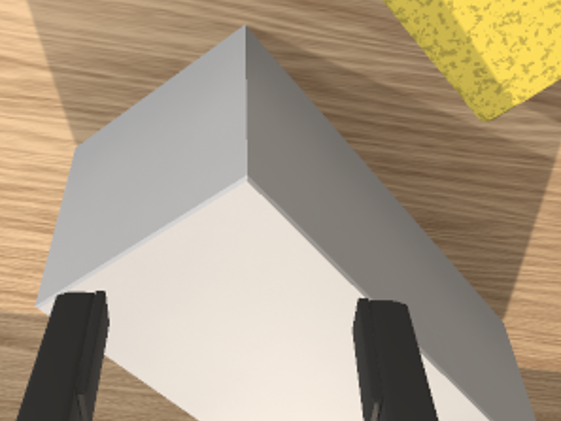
What's the distance to the box at column 271, row 286 from the camera position?
(A) 14.2 in
(B) 7.9 in
Answer: B
Ranking point column 401, row 33 and point column 505, row 336 by distance from the camera, which comes out farther?
(A) point column 505, row 336
(B) point column 401, row 33
Answer: A
Less than 6 in between the lens and point column 437, row 316?
(A) Yes
(B) No
Answer: B
Tell me how far it is between the box at column 271, row 286 and point column 437, row 316.
(A) 5.7 in
(B) 2.8 in
(C) 1.4 in
Answer: B
How far does the camera sit from point column 359, row 214?
(A) 13.5 in
(B) 9.2 in
Answer: B
